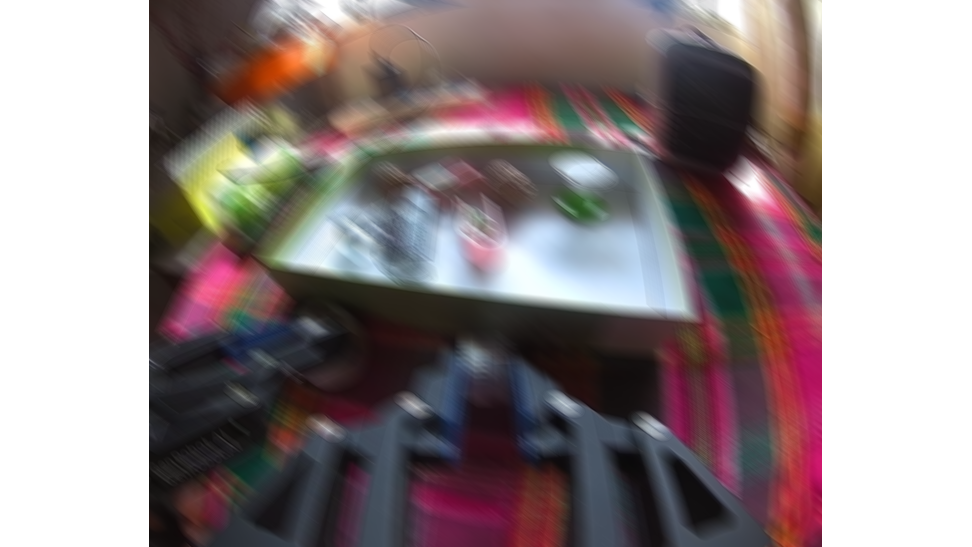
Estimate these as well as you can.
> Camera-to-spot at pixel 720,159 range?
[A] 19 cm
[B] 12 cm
[A] 19 cm
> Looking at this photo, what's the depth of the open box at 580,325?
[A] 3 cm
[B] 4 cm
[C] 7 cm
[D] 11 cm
[D] 11 cm
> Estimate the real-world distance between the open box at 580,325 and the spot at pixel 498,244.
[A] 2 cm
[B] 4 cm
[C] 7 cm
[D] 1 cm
[C] 7 cm
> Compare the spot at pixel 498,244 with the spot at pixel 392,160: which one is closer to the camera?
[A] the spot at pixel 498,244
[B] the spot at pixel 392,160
[A] the spot at pixel 498,244
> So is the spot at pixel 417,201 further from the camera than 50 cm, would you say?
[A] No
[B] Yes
[A] No
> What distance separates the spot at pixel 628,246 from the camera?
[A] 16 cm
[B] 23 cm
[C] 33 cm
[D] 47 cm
[A] 16 cm
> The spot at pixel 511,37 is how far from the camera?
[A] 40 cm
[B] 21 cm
[A] 40 cm
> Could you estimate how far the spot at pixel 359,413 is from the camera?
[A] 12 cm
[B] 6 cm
[A] 12 cm
